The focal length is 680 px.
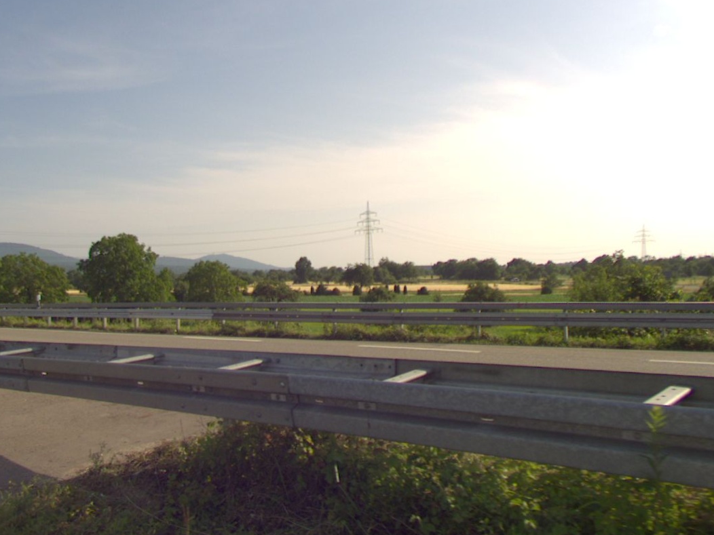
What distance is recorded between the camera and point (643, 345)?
15.8 meters

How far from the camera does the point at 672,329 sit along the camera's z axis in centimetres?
1516

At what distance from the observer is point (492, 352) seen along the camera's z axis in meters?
14.6

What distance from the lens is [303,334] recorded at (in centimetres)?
2168

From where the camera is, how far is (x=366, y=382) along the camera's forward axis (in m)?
9.36

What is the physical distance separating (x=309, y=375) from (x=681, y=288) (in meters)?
14.0

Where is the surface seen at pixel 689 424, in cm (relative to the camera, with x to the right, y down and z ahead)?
(122, 57, 267)

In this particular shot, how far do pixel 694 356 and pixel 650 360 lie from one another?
4.53 feet

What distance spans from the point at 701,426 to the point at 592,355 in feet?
38.7

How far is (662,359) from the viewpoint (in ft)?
42.6

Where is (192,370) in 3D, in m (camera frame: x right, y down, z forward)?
(-2.71, 1.64, 10.76)

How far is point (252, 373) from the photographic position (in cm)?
1054

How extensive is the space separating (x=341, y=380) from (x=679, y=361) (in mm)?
6182

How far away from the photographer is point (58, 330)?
85.9 ft

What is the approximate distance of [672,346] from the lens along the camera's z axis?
598 inches

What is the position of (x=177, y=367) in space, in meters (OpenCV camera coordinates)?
(-3.08, 1.67, 11.20)
